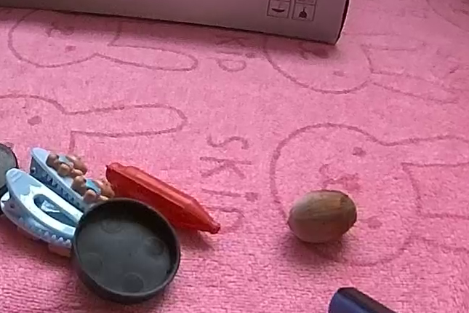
Prompt: Is the list [the black lid, the blue hair clip] already sorted by image x from largest to smallest, with x growing rightward?
[a] no [b] yes
Response: b

Prompt: With a horizontal ruler's zero at the left edge of the photo, which has the larger reading, the red crayon or the blue hair clip?
[a] the red crayon [b] the blue hair clip
Response: a

Prompt: After an up-down flip of the picture, where would the red crayon sit relative to the lone nut seen at (x=323, y=216): left or right?
[a] left [b] right
Response: a

Prompt: Suppose the picture is mirrored left-to-right. Is the black lid then to the right or left of the lone nut seen at (x=323, y=216)?
[a] left [b] right
Response: b

